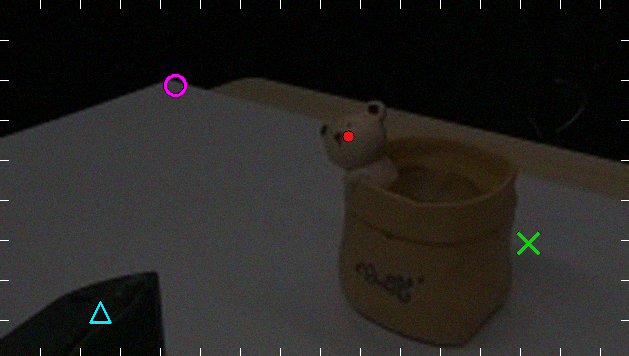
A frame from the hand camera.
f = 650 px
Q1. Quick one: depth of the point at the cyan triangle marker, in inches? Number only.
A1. 2.9

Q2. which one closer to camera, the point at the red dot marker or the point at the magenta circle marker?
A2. point at the red dot marker

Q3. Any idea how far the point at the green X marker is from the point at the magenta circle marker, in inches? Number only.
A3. 17.6

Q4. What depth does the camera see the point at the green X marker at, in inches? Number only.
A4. 14.3

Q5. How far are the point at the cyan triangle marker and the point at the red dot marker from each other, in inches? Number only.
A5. 8.4

